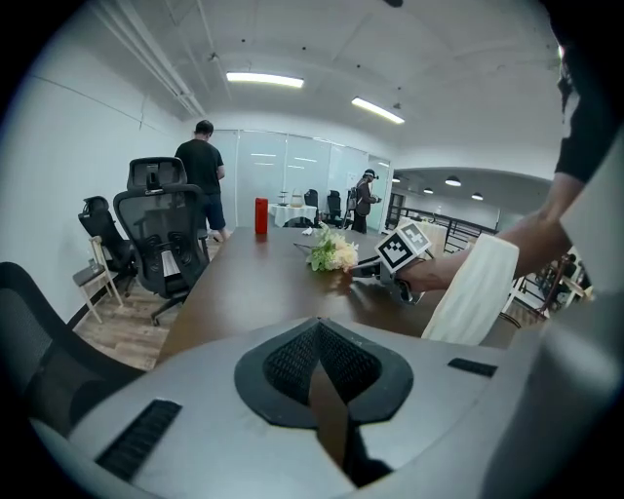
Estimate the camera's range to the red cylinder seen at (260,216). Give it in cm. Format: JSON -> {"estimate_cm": 70.7}
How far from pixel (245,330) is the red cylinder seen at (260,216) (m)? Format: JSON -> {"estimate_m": 0.597}
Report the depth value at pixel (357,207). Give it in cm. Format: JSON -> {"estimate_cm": 227.9}
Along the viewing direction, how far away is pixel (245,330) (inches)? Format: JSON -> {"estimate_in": 8.3}
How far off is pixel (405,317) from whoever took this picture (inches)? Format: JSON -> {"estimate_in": 10.7}
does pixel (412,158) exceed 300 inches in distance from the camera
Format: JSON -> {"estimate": false}
